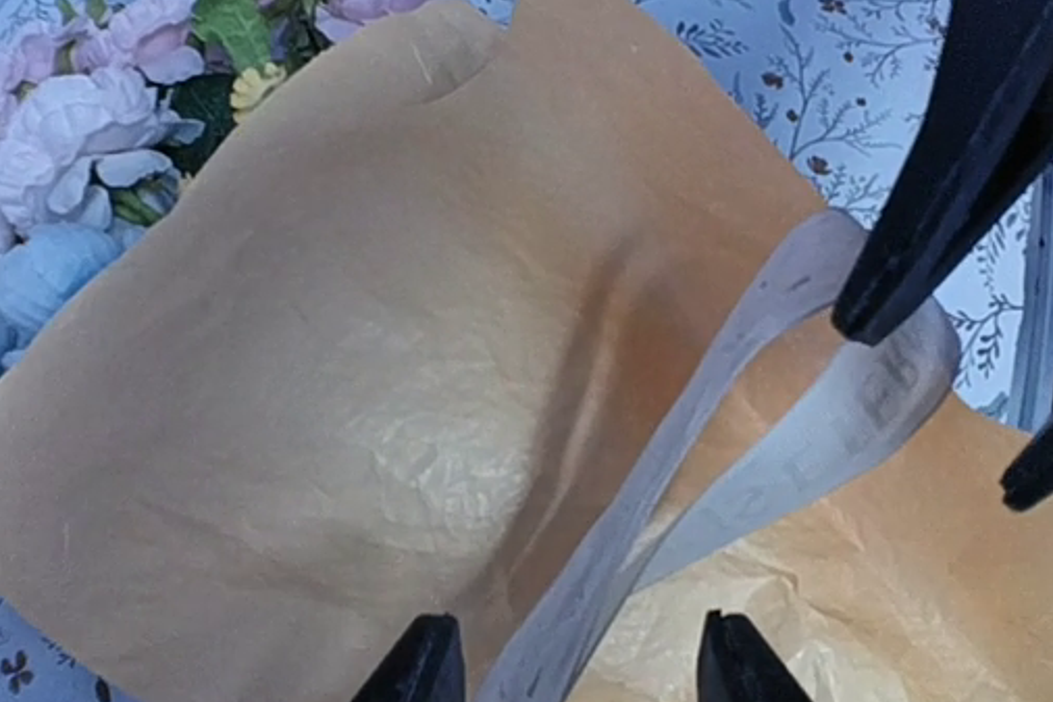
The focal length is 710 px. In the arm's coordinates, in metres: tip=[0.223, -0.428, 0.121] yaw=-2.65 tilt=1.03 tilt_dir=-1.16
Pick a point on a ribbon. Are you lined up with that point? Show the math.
Ribbon: pixel (868, 400)
Going straight down, the gripper lands at: (569, 652)
Gap right in the image ≈ 0.048 m
Gap up in the image ≈ 0.038 m
Image right, in the arm's axes = (cos(yaw), sin(yaw)) = (cos(-2.65), sin(-2.65)) = (-0.882, -0.472)
Image up, in the arm's axes = (-sin(yaw), cos(yaw)) = (0.472, -0.882)
Move = gap right × image right + gap up × image up = 0.048 × (-0.882, -0.472) + 0.038 × (0.472, -0.882) = (-0.024, -0.056) m
New position = tip + move = (0.223, -0.428) + (-0.024, -0.056) = (0.199, -0.484) m
Distance to move = √((-0.024)² + (-0.056)²) = 0.061 m
Lined up (within 0.02 m)? 0.061 ≥ 0.02, so no
